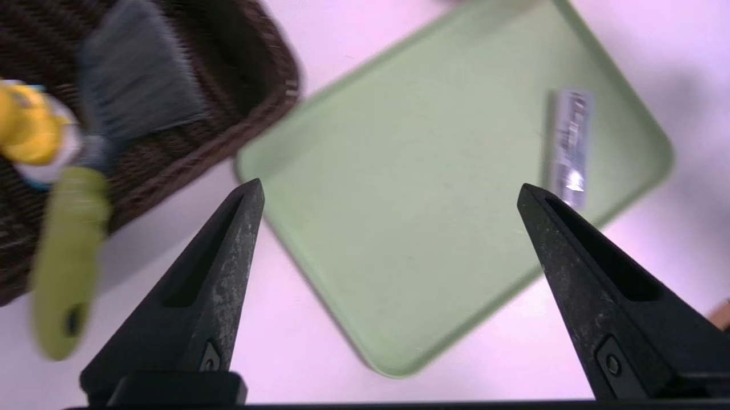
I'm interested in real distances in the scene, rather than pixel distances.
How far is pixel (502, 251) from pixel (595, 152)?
About 14.7 cm.
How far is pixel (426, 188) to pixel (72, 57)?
About 34.1 cm.
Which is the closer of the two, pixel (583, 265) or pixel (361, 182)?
Pixel (583, 265).
